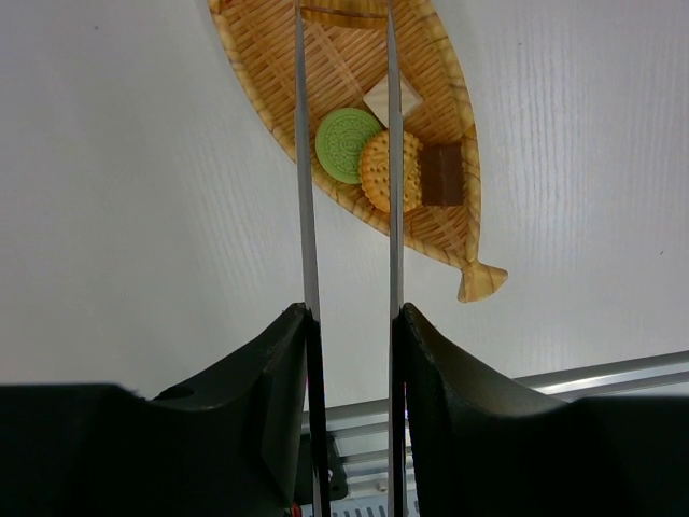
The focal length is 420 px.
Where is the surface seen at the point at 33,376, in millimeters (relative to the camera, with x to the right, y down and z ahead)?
(-263, 97, 345)

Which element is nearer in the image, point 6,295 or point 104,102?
point 104,102

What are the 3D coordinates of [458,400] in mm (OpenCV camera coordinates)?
(17, 22, 65)

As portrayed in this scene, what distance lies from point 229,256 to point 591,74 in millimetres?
262

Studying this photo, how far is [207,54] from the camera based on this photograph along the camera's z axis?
0.828 feet

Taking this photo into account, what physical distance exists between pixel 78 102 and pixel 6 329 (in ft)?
0.637

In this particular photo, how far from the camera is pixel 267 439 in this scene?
81mm

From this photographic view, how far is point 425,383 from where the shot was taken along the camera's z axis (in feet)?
0.294

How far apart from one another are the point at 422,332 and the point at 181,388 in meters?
0.062

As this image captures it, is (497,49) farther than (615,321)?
No

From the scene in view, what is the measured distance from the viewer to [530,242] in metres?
0.292

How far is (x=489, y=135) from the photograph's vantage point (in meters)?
0.266

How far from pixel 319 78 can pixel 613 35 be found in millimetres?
174

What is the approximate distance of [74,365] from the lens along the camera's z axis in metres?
0.341

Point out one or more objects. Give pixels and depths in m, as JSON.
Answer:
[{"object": "white cube", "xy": [408, 99], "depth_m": 0.242}, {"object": "brown square", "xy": [440, 176], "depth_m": 0.243}, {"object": "round cracker", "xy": [376, 173], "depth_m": 0.238}, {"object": "green biscuit", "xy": [347, 143], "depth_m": 0.244}, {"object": "leaf dish", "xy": [345, 59], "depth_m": 0.244}]

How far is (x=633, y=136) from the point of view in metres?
0.264

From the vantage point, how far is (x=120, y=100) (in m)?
0.264

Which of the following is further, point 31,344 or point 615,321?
point 31,344
